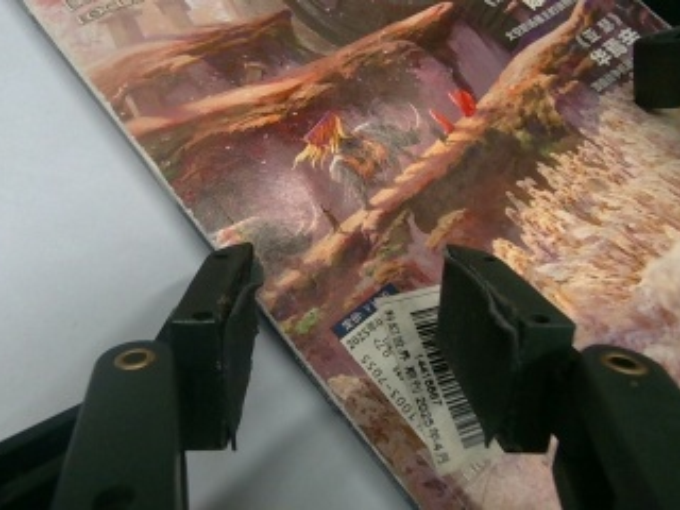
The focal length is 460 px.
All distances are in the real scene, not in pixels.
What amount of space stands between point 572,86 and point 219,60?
0.387 feet

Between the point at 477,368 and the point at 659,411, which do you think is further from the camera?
the point at 477,368

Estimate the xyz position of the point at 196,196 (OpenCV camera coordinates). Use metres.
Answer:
(-0.038, -0.016, 0.120)

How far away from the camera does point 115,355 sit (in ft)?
0.21

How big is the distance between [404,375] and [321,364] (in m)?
0.02

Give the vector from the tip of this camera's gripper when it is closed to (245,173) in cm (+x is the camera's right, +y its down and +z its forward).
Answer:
(-2.6, -2.9, 0.6)

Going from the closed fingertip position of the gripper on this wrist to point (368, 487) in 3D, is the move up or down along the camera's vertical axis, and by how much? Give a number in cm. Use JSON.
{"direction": "down", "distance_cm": 4.2}

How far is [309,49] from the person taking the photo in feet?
0.48

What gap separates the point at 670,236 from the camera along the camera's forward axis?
0.474 ft

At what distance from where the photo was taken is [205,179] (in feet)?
0.40

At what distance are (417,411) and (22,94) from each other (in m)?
0.13

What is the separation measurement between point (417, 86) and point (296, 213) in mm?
70

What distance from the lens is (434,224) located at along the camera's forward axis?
0.12 meters

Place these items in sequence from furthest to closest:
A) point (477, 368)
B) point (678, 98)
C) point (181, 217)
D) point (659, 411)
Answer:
point (678, 98), point (181, 217), point (477, 368), point (659, 411)

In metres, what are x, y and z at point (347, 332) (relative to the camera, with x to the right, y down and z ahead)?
(0.001, 0.016, 0.097)

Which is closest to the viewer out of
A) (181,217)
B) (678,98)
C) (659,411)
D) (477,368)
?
(659,411)

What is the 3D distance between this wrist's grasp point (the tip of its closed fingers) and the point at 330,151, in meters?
0.04

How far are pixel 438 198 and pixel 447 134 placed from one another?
0.03 meters

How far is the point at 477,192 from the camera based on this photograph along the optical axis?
0.12 meters

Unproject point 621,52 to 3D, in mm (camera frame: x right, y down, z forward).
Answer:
(101, -73, 173)

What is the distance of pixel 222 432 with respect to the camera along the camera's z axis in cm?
7.0

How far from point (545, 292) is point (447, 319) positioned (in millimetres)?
31

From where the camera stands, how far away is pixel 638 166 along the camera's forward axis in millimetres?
155

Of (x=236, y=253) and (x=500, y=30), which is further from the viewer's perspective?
(x=500, y=30)

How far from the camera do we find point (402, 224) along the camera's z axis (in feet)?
0.37

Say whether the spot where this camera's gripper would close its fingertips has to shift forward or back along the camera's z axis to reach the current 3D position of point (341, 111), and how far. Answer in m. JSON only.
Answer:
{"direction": "forward", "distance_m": 0.026}

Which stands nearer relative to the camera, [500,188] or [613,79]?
[500,188]
